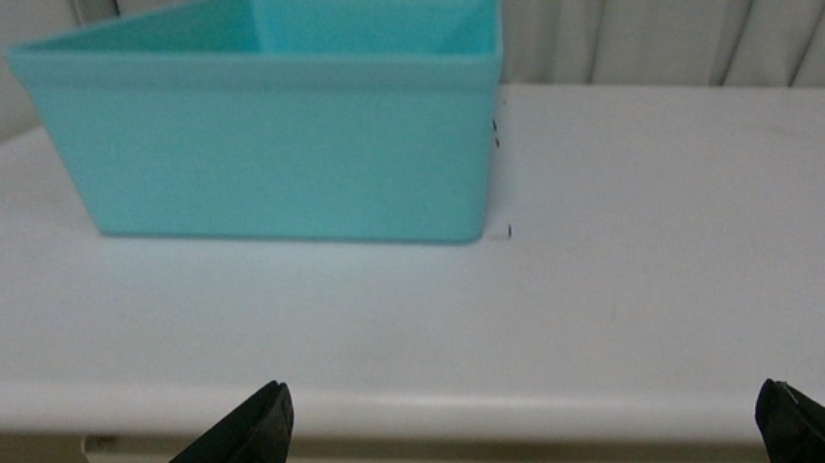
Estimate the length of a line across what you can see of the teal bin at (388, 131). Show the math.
True size ≈ 25.4 cm
Edges: (37, 110), (491, 114)
Size in the image = √((491 − 37)² + (114 − 110)²) = 454 px
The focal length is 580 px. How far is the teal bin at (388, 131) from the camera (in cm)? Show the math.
Depth = focal length × true size / size in the image = 580 × 25.4 / 454 = 32.4 cm
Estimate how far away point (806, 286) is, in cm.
34.2
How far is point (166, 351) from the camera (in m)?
0.285
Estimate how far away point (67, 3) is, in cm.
56.4
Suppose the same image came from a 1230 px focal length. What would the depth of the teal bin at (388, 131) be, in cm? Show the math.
Depth = focal length × true size / size in the image = 1230 × 25.4 / 454 = 68.8 cm
